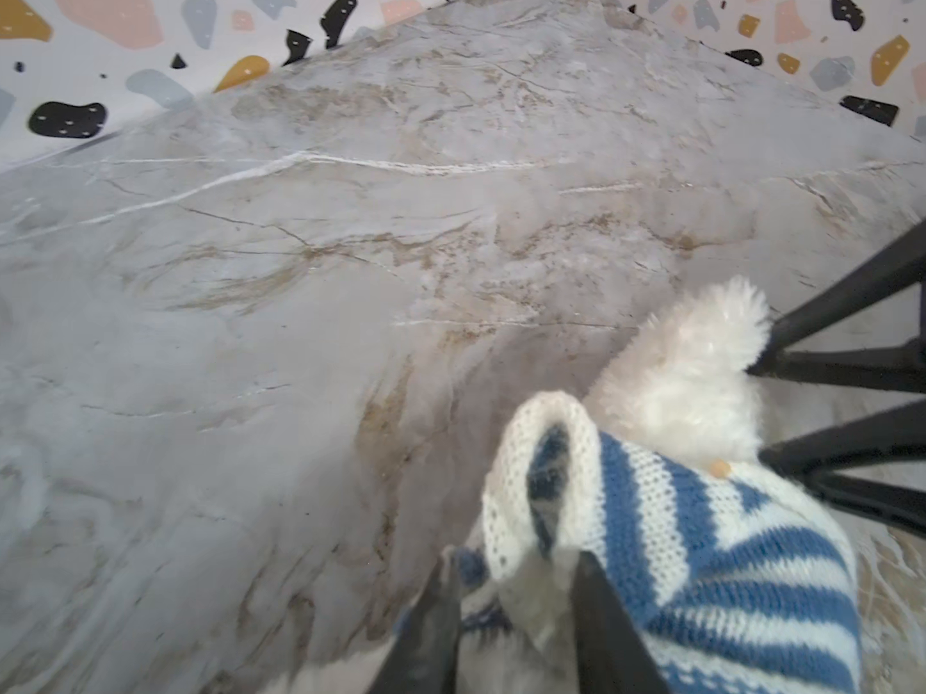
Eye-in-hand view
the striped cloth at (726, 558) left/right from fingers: Right: 5.2 cm
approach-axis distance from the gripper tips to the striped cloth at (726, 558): 0.9 cm
